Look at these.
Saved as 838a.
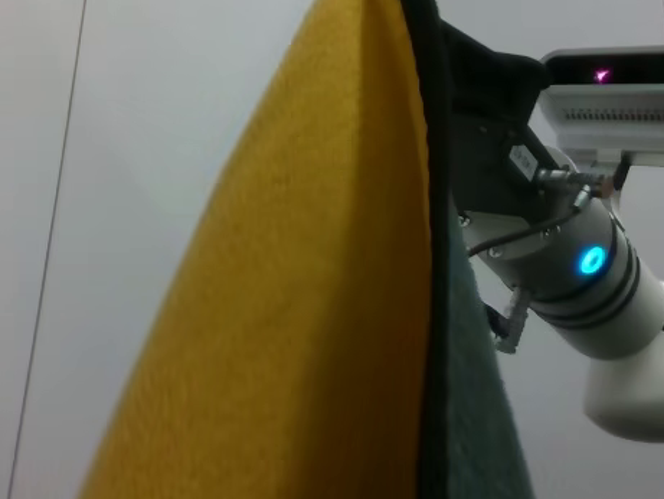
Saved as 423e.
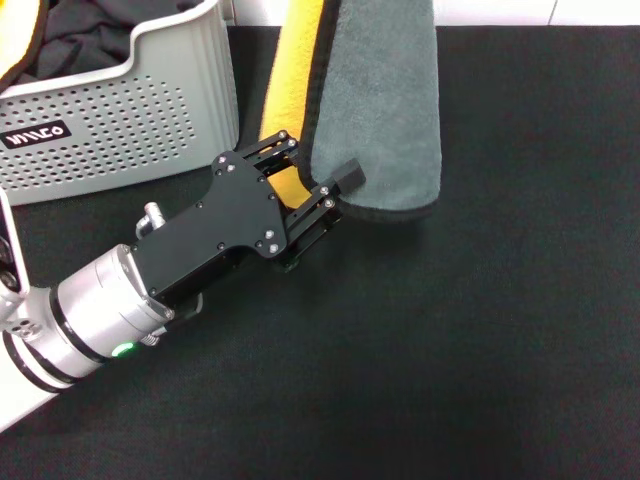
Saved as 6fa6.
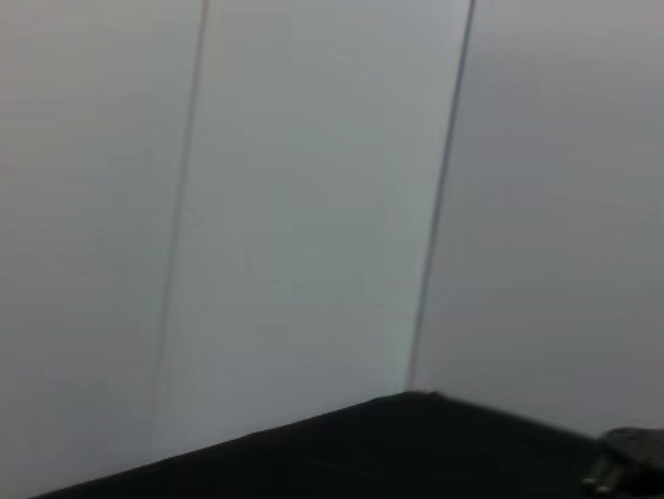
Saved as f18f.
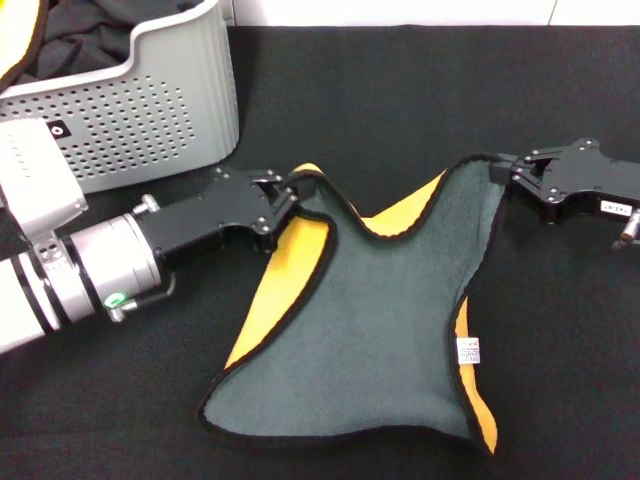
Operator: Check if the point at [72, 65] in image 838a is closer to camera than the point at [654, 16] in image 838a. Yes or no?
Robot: Yes.
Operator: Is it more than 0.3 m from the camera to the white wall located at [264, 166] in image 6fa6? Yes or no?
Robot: Yes.
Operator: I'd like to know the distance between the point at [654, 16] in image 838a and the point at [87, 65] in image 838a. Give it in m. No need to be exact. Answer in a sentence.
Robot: The actual distance between the point at [654, 16] in image 838a and the point at [87, 65] in image 838a is close to 0.61 m.
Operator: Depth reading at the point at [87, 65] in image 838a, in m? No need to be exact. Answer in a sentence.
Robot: The depth at the point at [87, 65] in image 838a is 0.75 m.
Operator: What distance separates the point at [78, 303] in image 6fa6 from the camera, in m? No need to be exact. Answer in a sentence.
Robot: The point at [78, 303] in image 6fa6 sits 0.57 m from the camera.
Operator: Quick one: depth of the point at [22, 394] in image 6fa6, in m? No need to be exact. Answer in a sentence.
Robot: The point at [22, 394] in image 6fa6 has a depth from the camera of 0.54 m.
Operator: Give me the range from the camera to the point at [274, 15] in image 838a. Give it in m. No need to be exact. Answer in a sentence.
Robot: The distance from the camera to the point at [274, 15] in image 838a is 1.06 m.
